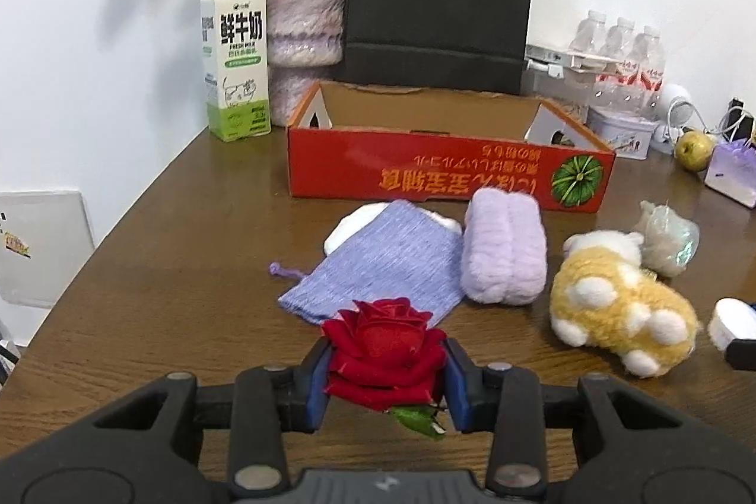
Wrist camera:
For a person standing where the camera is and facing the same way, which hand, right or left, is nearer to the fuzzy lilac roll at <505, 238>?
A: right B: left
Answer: A: right
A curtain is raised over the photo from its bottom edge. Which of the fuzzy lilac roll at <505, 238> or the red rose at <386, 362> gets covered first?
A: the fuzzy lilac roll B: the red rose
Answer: B: the red rose
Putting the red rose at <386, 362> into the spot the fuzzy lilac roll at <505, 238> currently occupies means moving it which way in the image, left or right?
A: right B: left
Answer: A: right
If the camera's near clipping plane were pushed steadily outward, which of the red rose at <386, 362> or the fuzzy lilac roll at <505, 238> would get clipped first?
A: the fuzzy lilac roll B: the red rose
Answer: B: the red rose
